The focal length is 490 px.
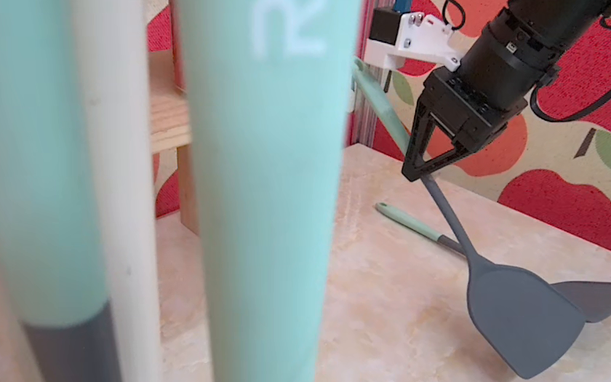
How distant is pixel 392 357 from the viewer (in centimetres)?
46.4

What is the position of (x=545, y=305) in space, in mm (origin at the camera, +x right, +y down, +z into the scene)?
(210, 97, 449)

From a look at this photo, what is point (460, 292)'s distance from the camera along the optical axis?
0.56m

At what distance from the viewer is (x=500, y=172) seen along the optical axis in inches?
31.67

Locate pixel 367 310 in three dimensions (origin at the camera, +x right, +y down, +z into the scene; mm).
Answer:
(64, 120, 521)

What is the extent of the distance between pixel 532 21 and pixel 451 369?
0.929 feet

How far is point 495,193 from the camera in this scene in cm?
81.7

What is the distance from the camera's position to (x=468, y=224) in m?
0.69

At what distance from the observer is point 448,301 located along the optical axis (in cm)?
54.5

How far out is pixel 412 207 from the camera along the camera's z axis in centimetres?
71.8

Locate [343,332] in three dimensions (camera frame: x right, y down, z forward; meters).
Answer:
(0.036, 0.134, 0.489)

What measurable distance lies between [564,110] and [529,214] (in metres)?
0.15

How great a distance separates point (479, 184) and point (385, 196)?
0.19 m

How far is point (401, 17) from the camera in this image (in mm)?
420

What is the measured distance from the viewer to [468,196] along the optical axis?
76.0 centimetres

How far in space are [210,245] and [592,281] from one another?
65.7 centimetres

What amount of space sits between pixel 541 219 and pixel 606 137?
0.14 metres
